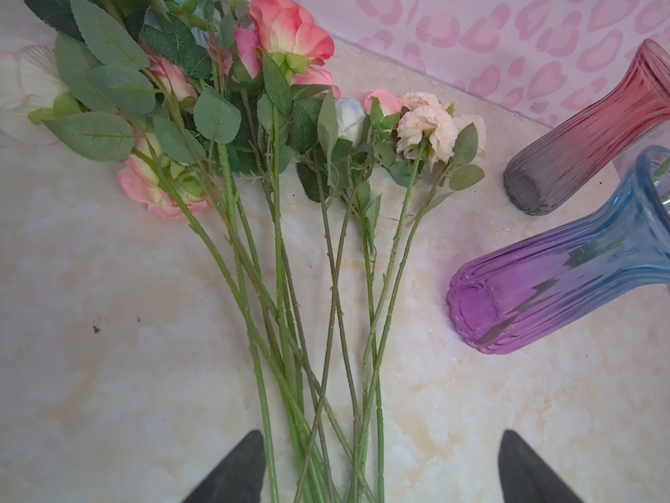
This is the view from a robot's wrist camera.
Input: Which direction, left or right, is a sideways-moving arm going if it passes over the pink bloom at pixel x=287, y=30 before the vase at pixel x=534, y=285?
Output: right
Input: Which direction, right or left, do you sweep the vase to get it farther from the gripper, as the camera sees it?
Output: right
